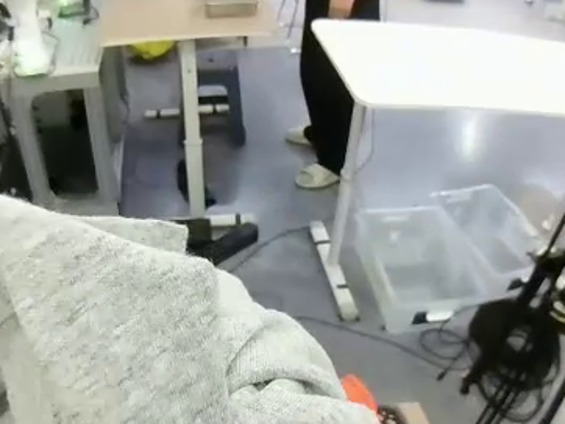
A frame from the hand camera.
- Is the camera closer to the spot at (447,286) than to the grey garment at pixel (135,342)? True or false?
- False
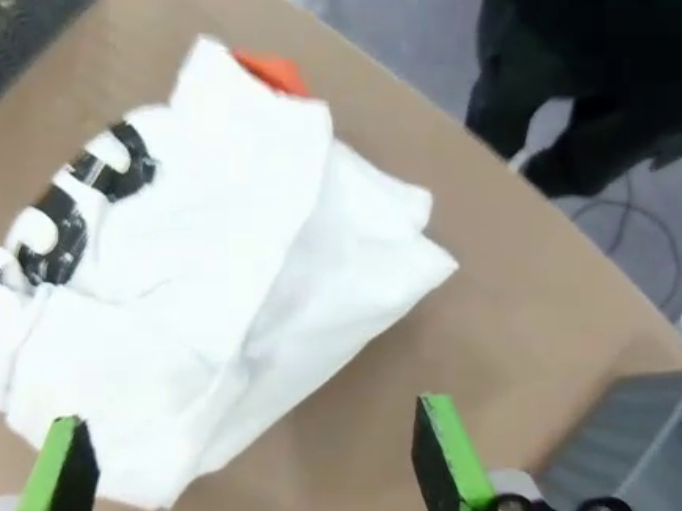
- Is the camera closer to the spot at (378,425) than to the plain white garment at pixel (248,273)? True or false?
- False
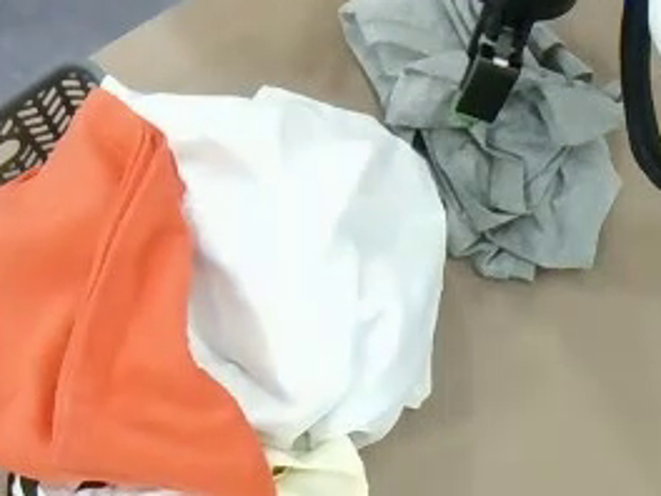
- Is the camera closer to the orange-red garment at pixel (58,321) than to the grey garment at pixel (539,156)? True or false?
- True
